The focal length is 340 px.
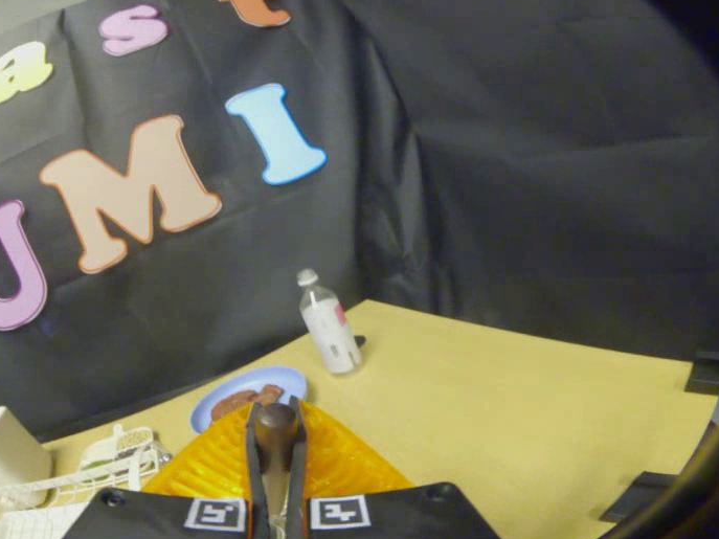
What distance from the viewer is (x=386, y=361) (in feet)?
1.746

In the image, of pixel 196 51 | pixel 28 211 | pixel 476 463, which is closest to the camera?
pixel 476 463

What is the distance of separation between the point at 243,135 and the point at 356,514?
32.69 inches

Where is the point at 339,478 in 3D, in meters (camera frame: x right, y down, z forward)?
(-0.002, 0.073, 0.086)

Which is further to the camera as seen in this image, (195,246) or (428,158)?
(428,158)

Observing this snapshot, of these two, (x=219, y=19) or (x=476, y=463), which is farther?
(x=219, y=19)

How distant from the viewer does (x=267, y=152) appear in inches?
29.10

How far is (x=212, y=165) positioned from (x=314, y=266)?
1.159ft

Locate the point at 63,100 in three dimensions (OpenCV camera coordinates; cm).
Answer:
(-66.5, -48.5, 48.5)

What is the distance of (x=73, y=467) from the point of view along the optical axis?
0.330 metres

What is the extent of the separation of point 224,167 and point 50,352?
2.096ft

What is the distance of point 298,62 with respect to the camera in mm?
770

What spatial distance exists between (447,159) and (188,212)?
662mm

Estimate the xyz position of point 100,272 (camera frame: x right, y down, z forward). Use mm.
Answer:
(-533, 6, 567)

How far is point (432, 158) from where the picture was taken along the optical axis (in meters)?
0.881

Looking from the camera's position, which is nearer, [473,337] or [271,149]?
[473,337]

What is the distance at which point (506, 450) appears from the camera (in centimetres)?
28.0

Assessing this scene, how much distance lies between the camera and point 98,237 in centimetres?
56.1

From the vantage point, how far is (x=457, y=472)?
273mm

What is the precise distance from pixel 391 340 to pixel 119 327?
0.564 m

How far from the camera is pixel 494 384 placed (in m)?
0.395

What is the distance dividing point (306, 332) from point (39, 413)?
0.724m

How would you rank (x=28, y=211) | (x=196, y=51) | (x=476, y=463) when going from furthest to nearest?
(x=196, y=51) > (x=28, y=211) > (x=476, y=463)
